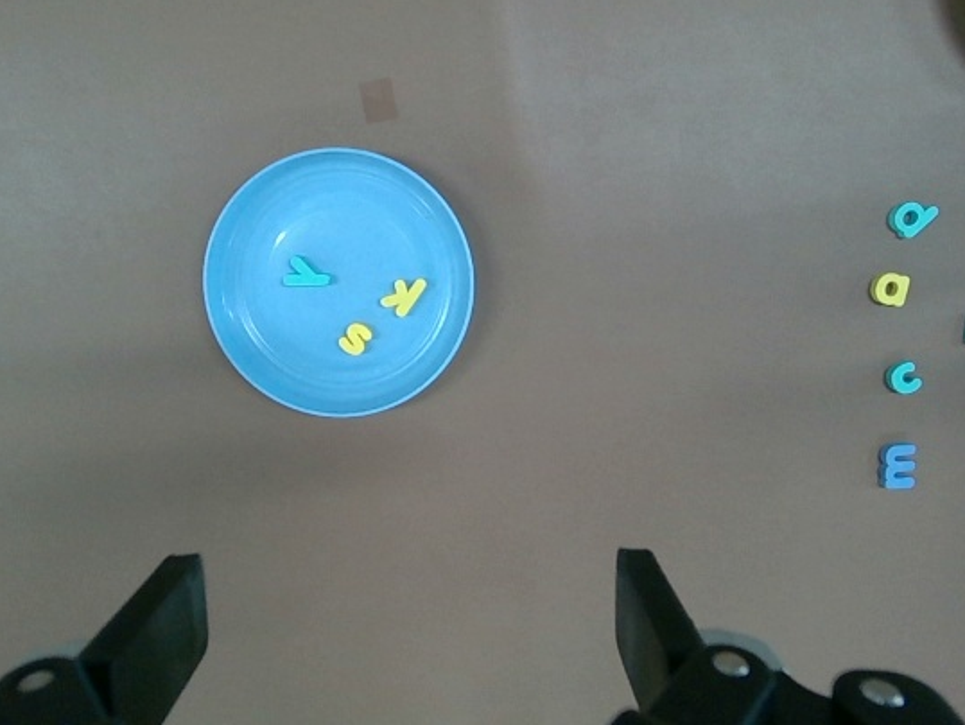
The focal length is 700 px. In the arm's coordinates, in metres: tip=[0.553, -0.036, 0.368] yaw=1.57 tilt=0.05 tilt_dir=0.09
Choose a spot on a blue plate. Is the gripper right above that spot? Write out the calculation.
Blue plate: pixel (264, 334)
Spot straight below the gripper: (442, 318)
Gap right in the picture ~ -0.136 m
Gap up in the picture ~ -0.009 m
Picture right, in the arm's axes = (cos(yaw), sin(yaw)) = (cos(1.57), sin(1.57)) = (0.001, 1.000)
Picture up, in the arm's axes = (-sin(yaw), cos(yaw)) = (-1.000, 0.001)
Move = gap right * picture right + gap up * picture up = -0.136 * (0.001, 1.000) + (-0.009) * (-1.000, 0.001) = (0.009, -0.136) m
New position = tip + move = (0.553, -0.036) + (0.009, -0.136) = (0.562, -0.172) m
Distance to move = sqrt(0.009**2 + (-0.136)**2) = 0.136 m
Lined up (within 0.02 m)? 0.136 >= 0.02, so no
